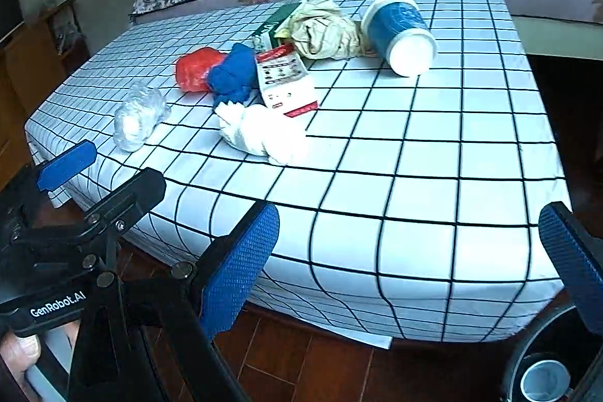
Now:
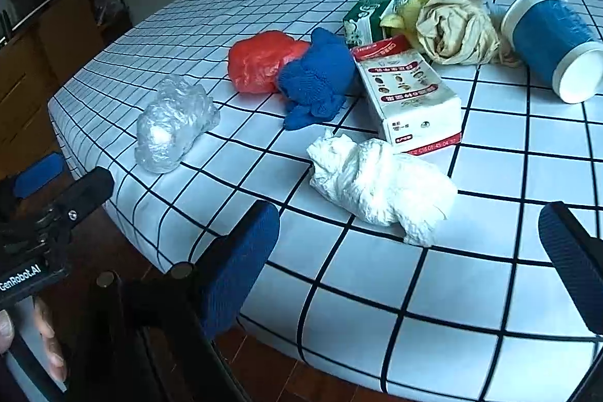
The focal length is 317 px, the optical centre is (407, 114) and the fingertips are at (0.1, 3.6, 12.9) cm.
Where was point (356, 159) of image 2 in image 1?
[243, 116]
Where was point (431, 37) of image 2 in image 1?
[304, 41]
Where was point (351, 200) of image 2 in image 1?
[241, 142]
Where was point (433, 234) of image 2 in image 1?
[287, 159]
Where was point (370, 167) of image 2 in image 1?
[248, 120]
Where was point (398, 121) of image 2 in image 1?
[271, 93]
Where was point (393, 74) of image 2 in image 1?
[277, 68]
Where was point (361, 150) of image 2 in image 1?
[245, 110]
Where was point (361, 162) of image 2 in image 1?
[244, 116]
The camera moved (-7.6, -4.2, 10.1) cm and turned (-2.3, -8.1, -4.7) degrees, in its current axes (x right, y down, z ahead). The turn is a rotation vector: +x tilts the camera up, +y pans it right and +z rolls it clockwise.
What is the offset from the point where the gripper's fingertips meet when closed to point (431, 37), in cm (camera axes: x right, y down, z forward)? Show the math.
In image 1: (304, 41)
Lens distortion: too large to triangulate
Depth: about 23.4 cm
Right of the camera = (x - centre x) * depth / focal length = (431 - 407) * 23.4 / 317 = 1.8 cm
Down from the camera = (y - centre y) * depth / focal length = (37 - 114) * 23.4 / 317 = -5.7 cm
From the fingertips = (right, down, depth) - fingertips = (1.8, -5.7, 23.4) - (0.1, 3.6, 12.9) = (1.7, -9.3, 10.5) cm
Between the fingers? no
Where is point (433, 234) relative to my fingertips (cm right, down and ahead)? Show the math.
In image 1: (287, 159)
Lens distortion: too large to triangulate
Depth: about 14.8 cm
Right of the camera: about 1.3 cm
Down from the camera: about 5.9 cm
From the fingertips = (right, down, depth) - fingertips = (1.3, 5.9, 14.8) - (0.1, 3.6, 12.9) = (1.2, 2.3, 1.9) cm
Between the fingers? no
